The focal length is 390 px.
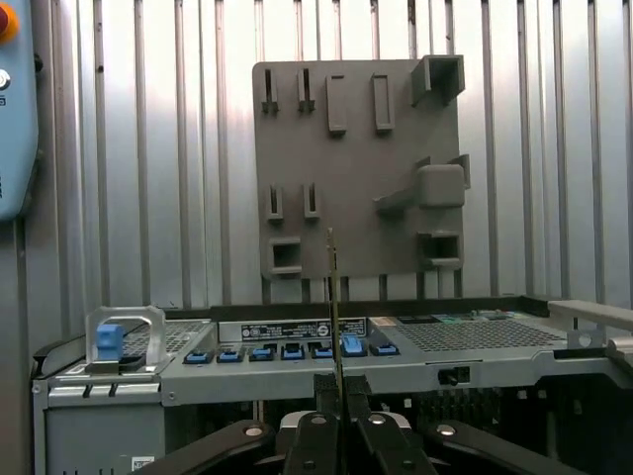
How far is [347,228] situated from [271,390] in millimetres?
203

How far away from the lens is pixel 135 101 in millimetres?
387

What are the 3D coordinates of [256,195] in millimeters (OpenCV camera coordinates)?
(-58, -48, 393)

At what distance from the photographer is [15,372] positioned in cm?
37.7

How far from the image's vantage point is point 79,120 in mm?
383

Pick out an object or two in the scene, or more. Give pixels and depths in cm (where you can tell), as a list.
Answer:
- fixture plate (356, 167): 39.3 cm
- ram (334, 277)

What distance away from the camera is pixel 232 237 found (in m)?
0.392

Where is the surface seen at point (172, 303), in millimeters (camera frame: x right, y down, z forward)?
(-141, 60, 388)

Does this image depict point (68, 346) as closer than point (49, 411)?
No

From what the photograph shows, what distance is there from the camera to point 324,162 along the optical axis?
39.1cm

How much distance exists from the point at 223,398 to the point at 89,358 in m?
0.089

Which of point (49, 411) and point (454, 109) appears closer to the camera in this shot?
point (49, 411)

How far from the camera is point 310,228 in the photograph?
39.0 cm

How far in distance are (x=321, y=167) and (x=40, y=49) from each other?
11.77 inches

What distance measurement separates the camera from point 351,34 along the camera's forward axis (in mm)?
402

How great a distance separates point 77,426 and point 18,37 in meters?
0.334

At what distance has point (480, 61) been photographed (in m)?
0.411

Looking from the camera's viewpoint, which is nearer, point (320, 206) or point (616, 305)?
point (320, 206)
